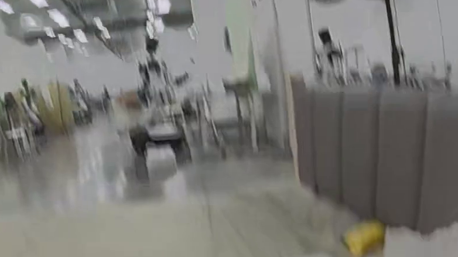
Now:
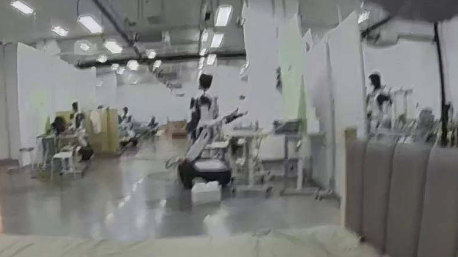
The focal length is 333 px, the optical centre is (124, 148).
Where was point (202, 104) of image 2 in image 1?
[150, 69]
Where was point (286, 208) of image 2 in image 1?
[243, 170]
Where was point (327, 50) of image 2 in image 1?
[273, 5]
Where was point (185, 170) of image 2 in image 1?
[138, 137]
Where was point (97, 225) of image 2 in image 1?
[59, 202]
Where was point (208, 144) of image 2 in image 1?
[159, 109]
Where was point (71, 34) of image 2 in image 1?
[16, 9]
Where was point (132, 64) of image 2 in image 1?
[79, 35]
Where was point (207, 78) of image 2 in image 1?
[153, 42]
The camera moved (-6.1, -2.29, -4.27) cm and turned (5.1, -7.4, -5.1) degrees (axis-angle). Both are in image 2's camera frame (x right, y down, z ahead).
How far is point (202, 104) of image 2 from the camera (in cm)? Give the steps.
Same point in image 1: (150, 69)
Lens distortion: small
Without the rotation = (150, 69) rotated by (-5.1, 7.4, 5.1) degrees = (199, 103)
Shift in x = 199 − 202 = -3 px, too small to triangulate
Depth by eye ≈ 424.2 cm
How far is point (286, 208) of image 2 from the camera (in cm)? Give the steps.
Same point in image 1: (243, 170)
Lens distortion: too large to triangulate
Depth by eye ≈ 305.0 cm
